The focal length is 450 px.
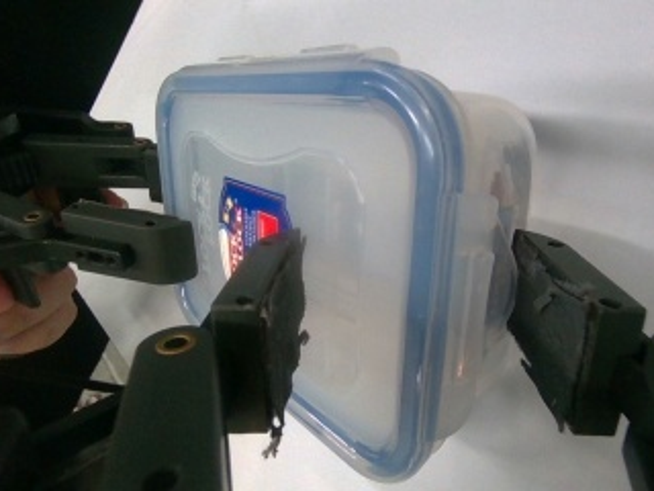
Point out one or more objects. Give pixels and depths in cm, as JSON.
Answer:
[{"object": "container", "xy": [358, 205], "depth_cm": 8.3}]

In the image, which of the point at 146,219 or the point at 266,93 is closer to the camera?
the point at 266,93

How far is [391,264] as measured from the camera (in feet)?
0.254

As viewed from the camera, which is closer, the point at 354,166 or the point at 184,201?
the point at 354,166

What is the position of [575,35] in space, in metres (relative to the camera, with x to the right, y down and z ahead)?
(0.082, -0.069, 0.140)

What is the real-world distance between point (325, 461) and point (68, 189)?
0.522ft

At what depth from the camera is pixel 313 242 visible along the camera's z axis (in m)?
0.096

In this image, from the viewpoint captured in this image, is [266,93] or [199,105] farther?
[199,105]

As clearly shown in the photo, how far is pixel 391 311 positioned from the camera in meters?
0.080

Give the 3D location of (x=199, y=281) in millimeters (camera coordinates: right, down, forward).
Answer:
(-46, 13, 165)

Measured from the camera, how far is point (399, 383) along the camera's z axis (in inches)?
3.17

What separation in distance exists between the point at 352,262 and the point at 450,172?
1.11 inches

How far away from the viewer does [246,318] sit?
6.8 centimetres

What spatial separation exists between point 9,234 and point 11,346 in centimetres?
10.0

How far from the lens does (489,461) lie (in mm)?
122

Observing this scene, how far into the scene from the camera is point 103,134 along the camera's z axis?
0.204 m

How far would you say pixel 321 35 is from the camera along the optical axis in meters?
0.242

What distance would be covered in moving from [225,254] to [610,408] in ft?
0.343
